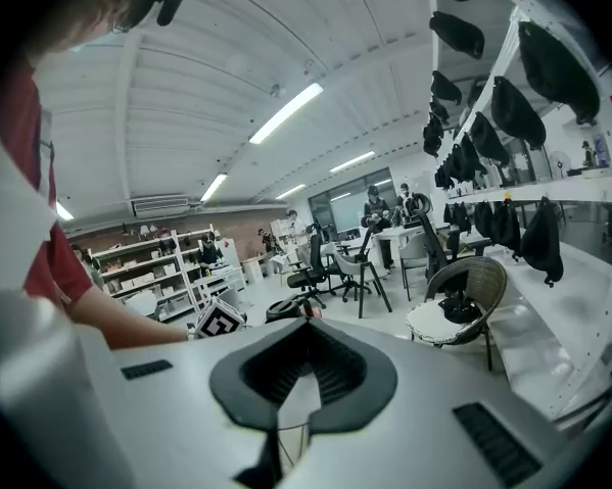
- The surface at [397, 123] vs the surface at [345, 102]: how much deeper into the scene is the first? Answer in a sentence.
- The camera's distance to the surface at [397, 123] is greater than its distance to the surface at [345, 102] by 0.57 m.
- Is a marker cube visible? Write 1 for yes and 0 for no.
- 1
